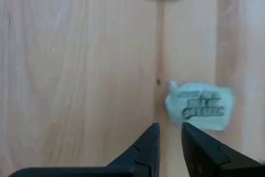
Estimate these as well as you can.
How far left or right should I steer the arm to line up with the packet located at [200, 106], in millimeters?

24 right

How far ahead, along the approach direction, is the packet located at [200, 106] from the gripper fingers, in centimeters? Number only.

1.8

